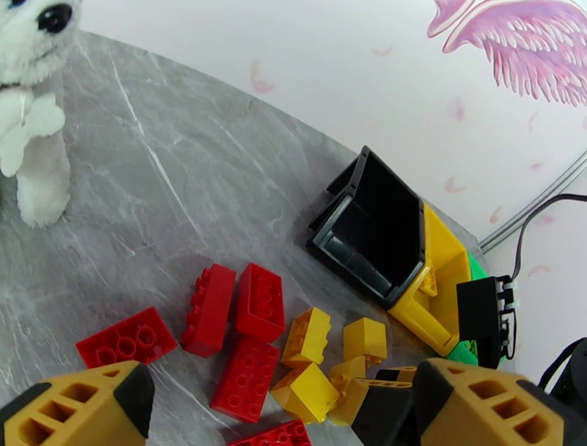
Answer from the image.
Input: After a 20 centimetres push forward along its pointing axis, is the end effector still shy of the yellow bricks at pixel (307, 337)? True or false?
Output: False
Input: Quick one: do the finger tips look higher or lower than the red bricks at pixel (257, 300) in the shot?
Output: The finger tips are lower in the shot.
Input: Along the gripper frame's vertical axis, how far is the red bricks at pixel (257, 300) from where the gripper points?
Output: The up/down offset of the red bricks at pixel (257, 300) from the tool axis, in the gripper frame, is 6.9 centimetres down.
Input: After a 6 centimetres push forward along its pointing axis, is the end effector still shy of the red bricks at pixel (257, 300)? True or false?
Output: True
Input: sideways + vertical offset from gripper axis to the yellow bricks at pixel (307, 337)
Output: To center the yellow bricks at pixel (307, 337) on the tool axis, the gripper moves 1.6 centimetres to the right and 10.0 centimetres down.
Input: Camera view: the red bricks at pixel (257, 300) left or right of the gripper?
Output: The red bricks at pixel (257, 300)? left.
